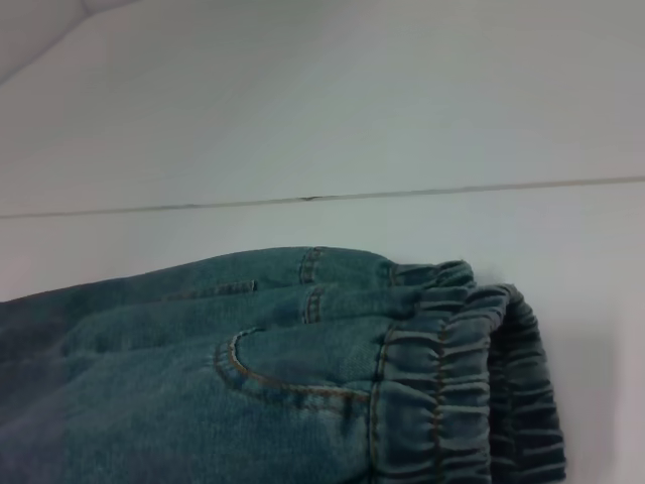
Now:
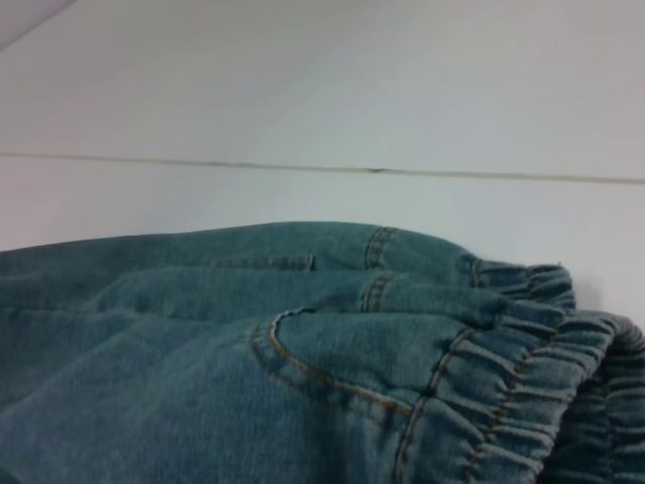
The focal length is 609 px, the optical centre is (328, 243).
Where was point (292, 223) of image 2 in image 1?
[234, 253]
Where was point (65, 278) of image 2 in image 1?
[29, 330]
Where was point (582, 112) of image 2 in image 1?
[484, 127]
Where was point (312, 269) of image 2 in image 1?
[254, 291]
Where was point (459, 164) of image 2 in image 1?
[381, 185]
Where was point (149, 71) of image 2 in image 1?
[96, 128]
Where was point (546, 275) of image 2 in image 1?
[451, 270]
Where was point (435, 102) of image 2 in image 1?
[359, 131]
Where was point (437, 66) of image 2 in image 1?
[359, 97]
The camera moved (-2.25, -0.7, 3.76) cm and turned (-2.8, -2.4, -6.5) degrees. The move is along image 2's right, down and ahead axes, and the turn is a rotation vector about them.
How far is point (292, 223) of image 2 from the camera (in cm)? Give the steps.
In image 1: (234, 253)
Lens distortion: small
With the camera's turn undone = (234, 253) rotated by (2.8, 2.4, 6.5) degrees = (261, 214)
Parallax in x = 261 - 292 = -31 px
Pixels from centre = 261 - 328 = -67 px
Depth = (focal length * move right - pixels from centre * move ahead) / parallax = (609 * (-2.25) - (-67) * 3.76) / (-31) = (-1370.25 - (-251.92)) / (-31) = -1118.33 / (-31) = 36.1 cm
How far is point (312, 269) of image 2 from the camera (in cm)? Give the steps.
In image 1: (254, 291)
Lens distortion: small
With the camera's turn undone = (254, 291) rotated by (2.8, 2.4, 6.5) degrees = (277, 254)
Parallax in x = 277 - 312 = -35 px
Pixels from centre = 277 - 328 = -51 px
Depth = (focal length * move right - pixels from centre * move ahead) / parallax = (609 * (-2.25) - (-51) * 3.76) / (-35) = (-1370.25 - (-191.76)) / (-35) = -1178.49 / (-35) = 33.7 cm
